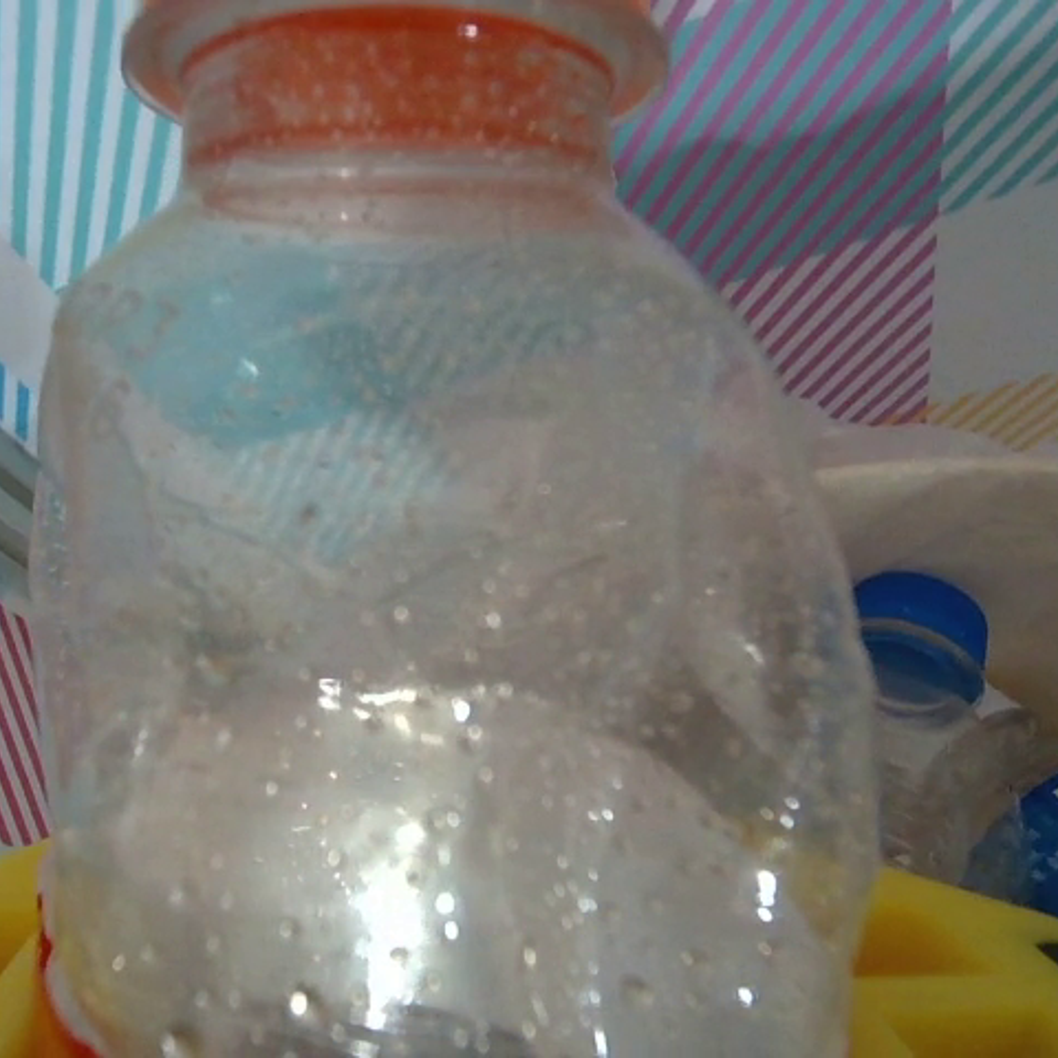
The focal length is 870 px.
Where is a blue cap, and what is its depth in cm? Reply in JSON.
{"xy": [922, 600], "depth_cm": 18.9}
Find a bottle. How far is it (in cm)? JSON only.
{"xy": [953, 739], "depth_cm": 17.4}
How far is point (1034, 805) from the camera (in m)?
0.173
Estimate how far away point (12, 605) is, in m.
0.353
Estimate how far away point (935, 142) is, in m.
0.240
